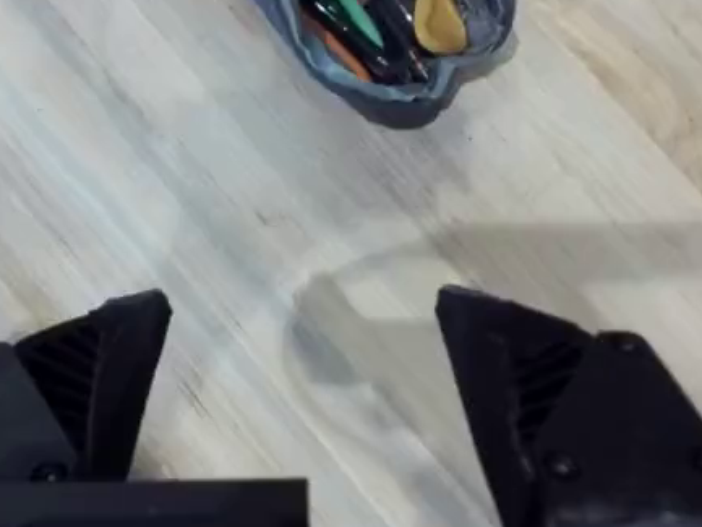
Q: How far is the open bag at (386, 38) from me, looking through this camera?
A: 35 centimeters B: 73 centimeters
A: A
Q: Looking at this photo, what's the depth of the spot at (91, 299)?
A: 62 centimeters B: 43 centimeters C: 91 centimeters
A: B
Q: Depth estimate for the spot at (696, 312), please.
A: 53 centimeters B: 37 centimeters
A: B
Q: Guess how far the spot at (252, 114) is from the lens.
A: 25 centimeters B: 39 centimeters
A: B
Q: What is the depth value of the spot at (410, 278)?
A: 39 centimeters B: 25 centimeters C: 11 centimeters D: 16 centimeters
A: A
